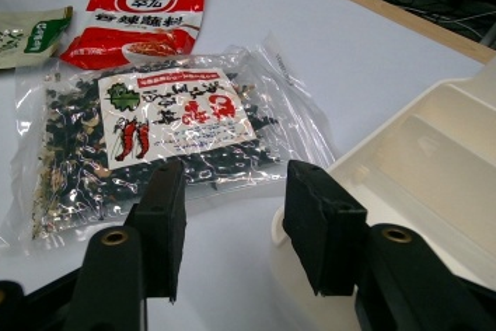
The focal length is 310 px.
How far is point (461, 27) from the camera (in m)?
1.534
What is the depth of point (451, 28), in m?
1.525
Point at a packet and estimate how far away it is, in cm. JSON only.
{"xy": [143, 27], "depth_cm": 36.8}
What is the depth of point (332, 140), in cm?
27.6
